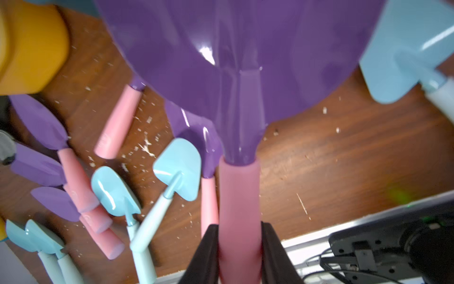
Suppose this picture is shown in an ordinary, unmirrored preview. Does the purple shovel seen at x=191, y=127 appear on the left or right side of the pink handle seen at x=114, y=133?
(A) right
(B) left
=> (A) right
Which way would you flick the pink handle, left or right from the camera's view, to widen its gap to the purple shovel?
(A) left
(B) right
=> (A) left
